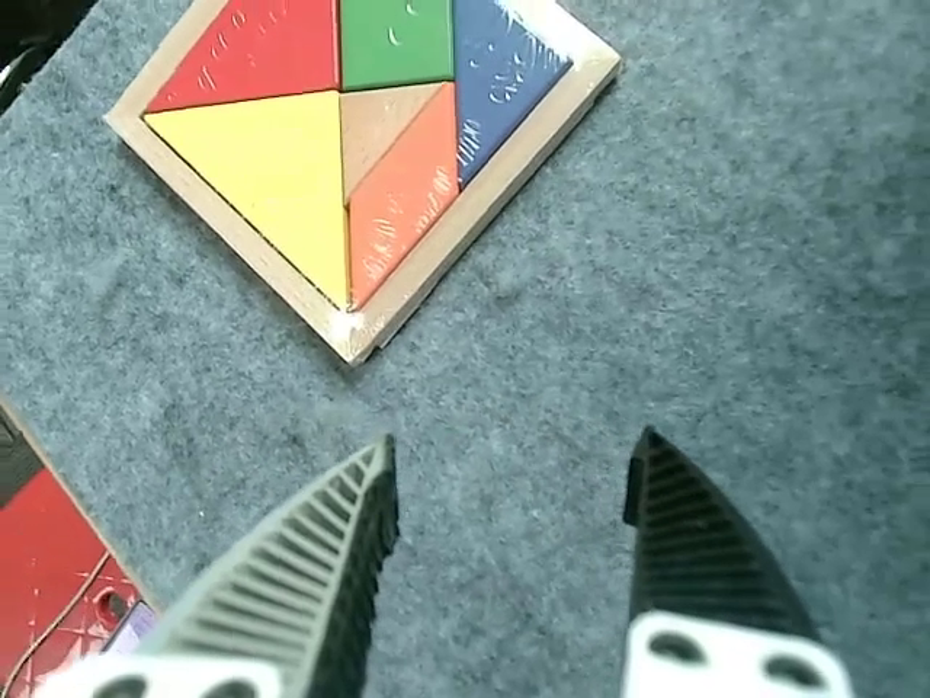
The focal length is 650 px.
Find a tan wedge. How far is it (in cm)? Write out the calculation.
Position in the image: (385, 125)
Edge pixels: (340, 97), (392, 141)
Size in the image = √((392 - 340)² + (141 - 97)²) = 68 px
True size ≈ 2.4 cm
Distance from the camera = focal length · true size / size in the image = 650 · 2.4 / 68 = 22.9 cm
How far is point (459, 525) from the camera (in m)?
0.216
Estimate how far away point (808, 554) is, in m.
0.195
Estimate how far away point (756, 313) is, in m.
0.201
